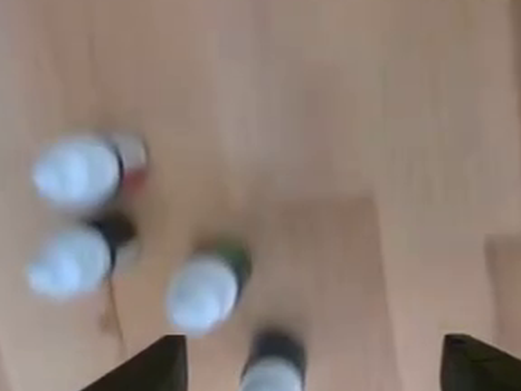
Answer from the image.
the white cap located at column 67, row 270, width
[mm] 16 mm wide.
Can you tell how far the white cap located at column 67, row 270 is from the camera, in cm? About 14.8 cm from the camera.
